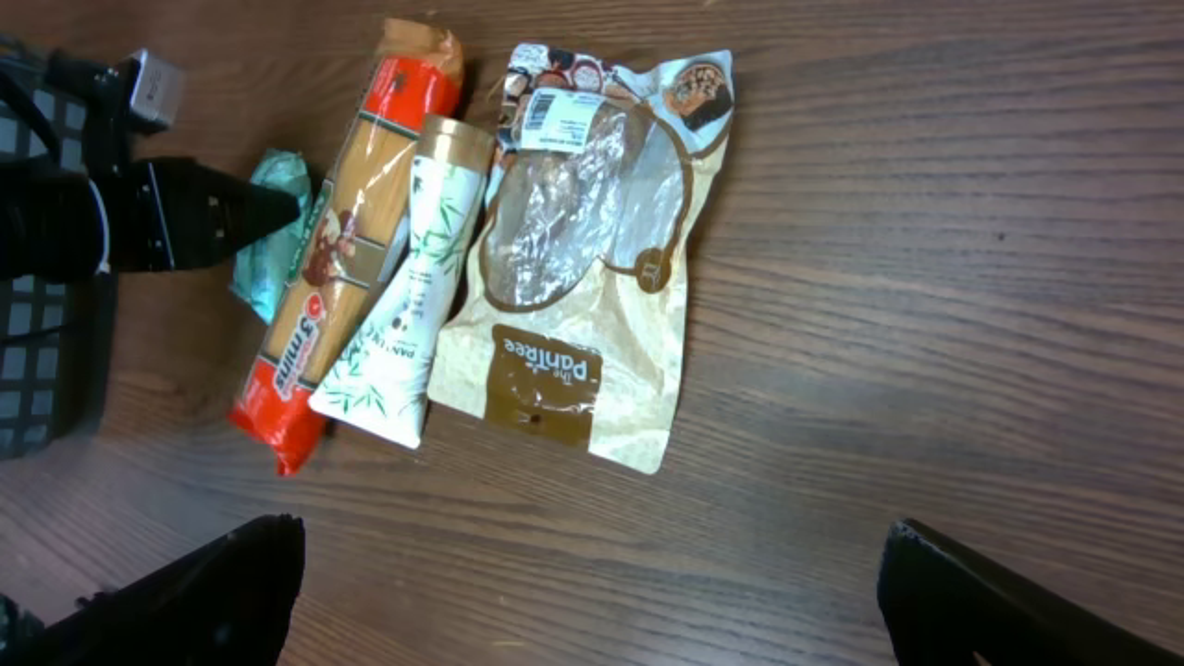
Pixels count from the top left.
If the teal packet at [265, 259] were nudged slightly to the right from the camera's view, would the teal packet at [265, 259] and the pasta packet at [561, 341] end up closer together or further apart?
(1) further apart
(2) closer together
2
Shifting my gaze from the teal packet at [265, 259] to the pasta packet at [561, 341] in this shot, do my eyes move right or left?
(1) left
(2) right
2
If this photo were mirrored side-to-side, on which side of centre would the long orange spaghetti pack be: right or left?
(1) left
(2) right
2
